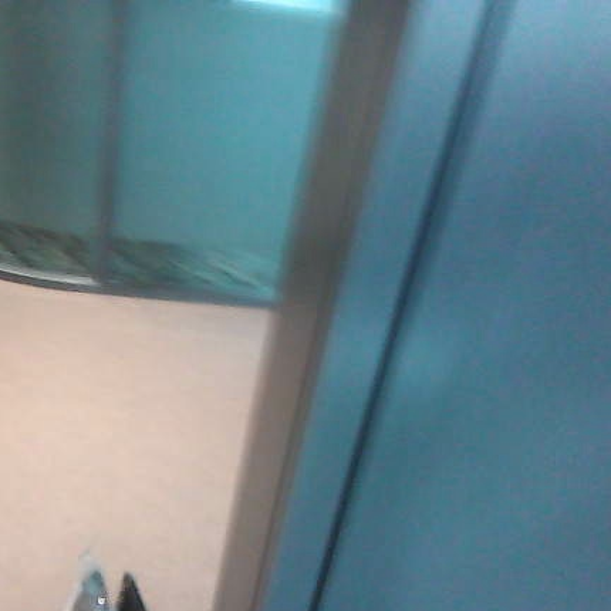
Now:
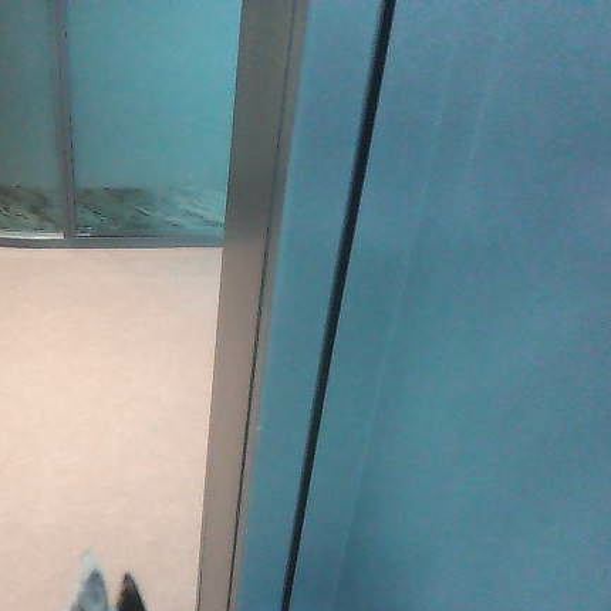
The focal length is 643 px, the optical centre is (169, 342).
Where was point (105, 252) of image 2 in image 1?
[134, 300]
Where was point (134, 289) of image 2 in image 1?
[158, 341]
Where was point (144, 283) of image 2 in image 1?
[168, 336]
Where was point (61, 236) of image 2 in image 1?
[94, 281]
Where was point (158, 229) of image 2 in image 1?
[187, 284]
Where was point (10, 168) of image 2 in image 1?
[52, 212]
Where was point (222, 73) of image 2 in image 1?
[264, 142]
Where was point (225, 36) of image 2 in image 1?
[271, 109]
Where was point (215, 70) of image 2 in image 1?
[258, 139]
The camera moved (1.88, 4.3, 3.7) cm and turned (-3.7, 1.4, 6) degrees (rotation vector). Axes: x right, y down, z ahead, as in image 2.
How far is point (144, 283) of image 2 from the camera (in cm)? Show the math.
In image 1: (168, 336)
Lens distortion: small
Corrected for the turn = (168, 336) rotated by (3.7, -1.4, -6) degrees = (149, 295)
Shift in y = 295 - 283 = 12 px
Pixels from centre = 295 - 342 = -47 px
Depth = (focal length * move down - pixels from centre * move ahead) / shift = (643 * 4.3 - (-47) * 3.7) / 12 = (2764.9 - (-173.9)) / 12 = 2938.8 / 12 = 244.9 cm
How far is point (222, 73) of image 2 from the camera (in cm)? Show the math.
In image 1: (264, 142)
Lens distortion: small
Corrected for the turn = (264, 142) rotated by (3.7, -1.4, -6) degrees = (226, 88)
Shift in y = 88 - 73 = 15 px
Pixels from centre = 88 - 342 = -254 px
Depth = (focal length * move down - pixels from centre * move ahead) / shift = (643 * 4.3 - (-254) * 3.7) / 15 = (2764.9 - (-939.8)) / 15 = 3704.7 / 15 = 247.0 cm
